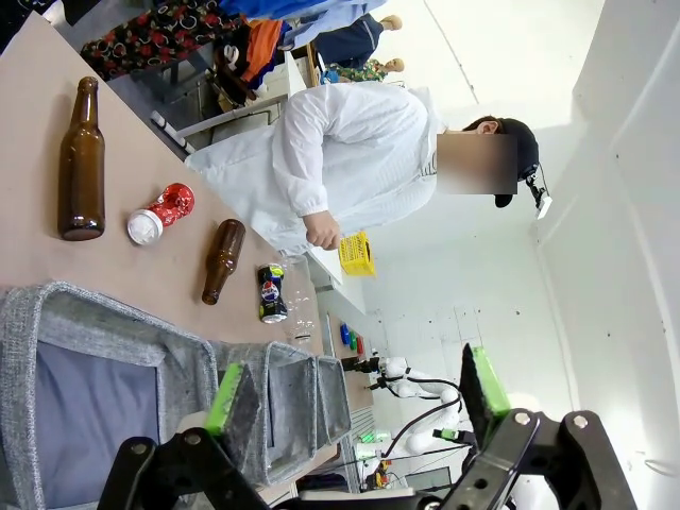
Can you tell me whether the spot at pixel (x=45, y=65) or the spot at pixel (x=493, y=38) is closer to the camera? The spot at pixel (x=45, y=65).
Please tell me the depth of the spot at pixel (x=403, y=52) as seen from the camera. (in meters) ~4.19 meters.
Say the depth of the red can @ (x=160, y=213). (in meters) ~0.48 meters.
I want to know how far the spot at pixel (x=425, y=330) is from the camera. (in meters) ~3.95 meters.
